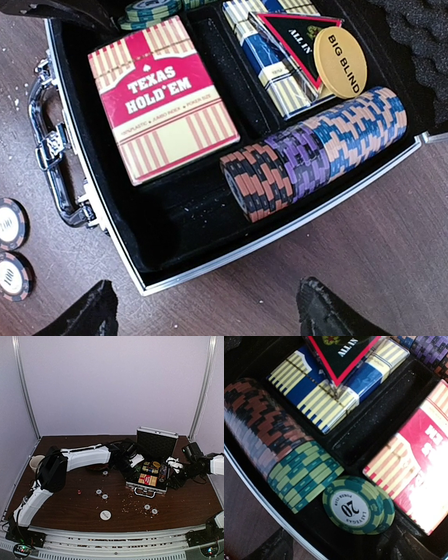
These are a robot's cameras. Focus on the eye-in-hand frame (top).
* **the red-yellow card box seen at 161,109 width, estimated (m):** 0.06
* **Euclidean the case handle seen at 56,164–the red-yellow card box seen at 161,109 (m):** 0.08
